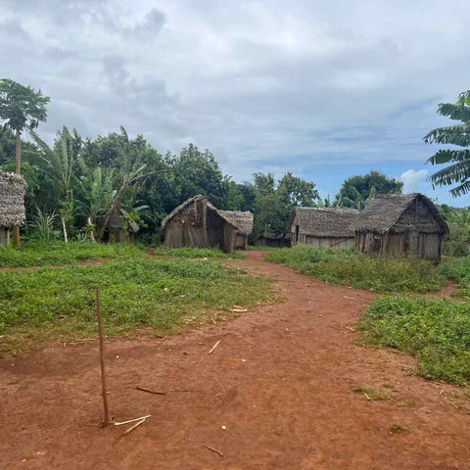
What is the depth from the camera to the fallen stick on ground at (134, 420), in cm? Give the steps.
Edge pixels: (113, 425), (150, 417)
Physical span across the line of sight ~ 37.5 cm
Apparent span = sqrt((150 - 113)**2 + (425 - 417)**2) = 38 px
Focal length ~ 400 px
Depth = focal length * physical span / apparent span = 400 * 37.5 / 38 = 394.7 cm
